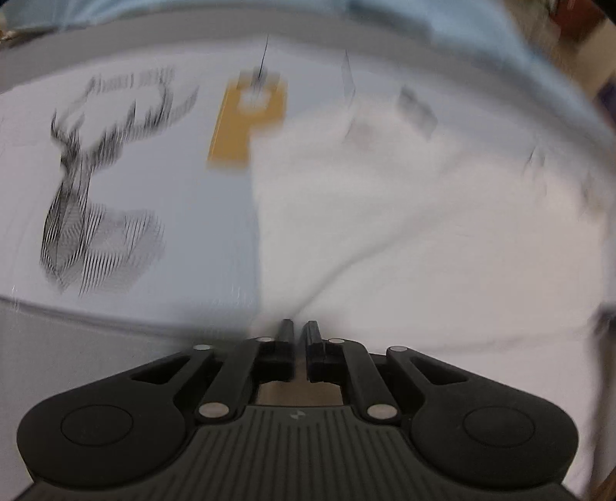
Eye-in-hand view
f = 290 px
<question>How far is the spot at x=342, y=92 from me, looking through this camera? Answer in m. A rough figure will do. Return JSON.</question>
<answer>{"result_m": 0.26}</answer>
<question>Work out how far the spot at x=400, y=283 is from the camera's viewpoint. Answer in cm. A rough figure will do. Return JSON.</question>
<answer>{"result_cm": 21}</answer>
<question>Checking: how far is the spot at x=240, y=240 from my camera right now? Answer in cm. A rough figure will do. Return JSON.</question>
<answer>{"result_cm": 20}</answer>
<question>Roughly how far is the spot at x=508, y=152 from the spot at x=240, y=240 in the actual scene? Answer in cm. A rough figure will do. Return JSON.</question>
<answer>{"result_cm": 35}</answer>
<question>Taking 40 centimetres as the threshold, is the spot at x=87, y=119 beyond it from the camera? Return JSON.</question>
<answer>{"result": false}</answer>
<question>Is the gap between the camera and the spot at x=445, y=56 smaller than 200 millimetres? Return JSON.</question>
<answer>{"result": false}</answer>
